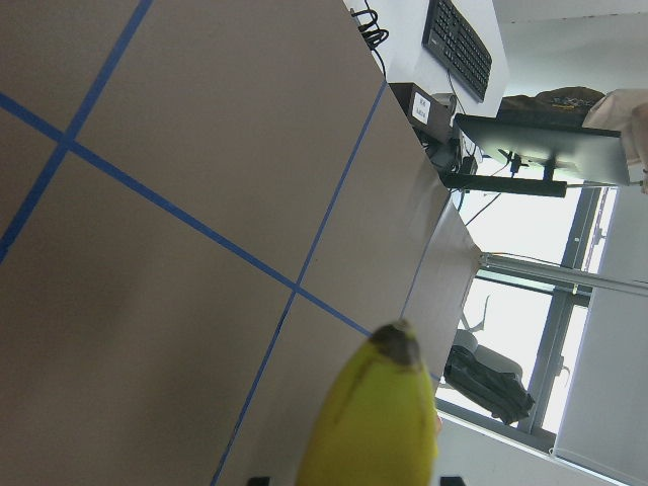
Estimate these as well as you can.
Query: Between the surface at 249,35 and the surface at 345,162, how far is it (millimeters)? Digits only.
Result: 266
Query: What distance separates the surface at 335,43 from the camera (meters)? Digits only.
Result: 0.686
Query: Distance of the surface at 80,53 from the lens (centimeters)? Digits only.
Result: 41.1
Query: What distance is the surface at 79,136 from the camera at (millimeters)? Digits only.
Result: 423
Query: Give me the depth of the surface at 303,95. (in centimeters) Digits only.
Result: 65.2
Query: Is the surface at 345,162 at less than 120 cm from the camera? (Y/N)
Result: Y
